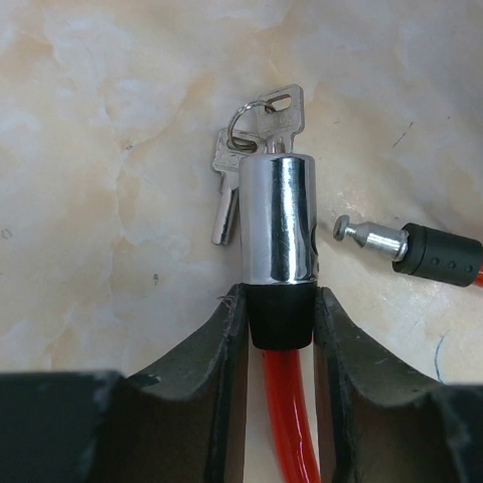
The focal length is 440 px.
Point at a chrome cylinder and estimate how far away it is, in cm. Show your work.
Position in the image: (277, 175)
Edges: (276, 153), (279, 284)
Size in pixels = sqrt((279 - 276)**2 + (284 - 153)**2) = 131 px
Real size ~ 3.9 cm
Depth = focal length * real size / size in pixels = 440 * 3.9 / 131 = 13.1 cm
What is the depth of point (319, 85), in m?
0.160
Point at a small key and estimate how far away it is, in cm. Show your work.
Position in the image: (280, 125)
Edges: (257, 120), (303, 118)
Size in pixels = sqrt((303 - 257)**2 + (120 - 118)**2) = 46 px
Real size ~ 1.6 cm
Depth = focal length * real size / size in pixels = 440 * 1.6 / 46 = 15.3 cm
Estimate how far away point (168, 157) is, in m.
0.153
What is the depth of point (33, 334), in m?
0.146
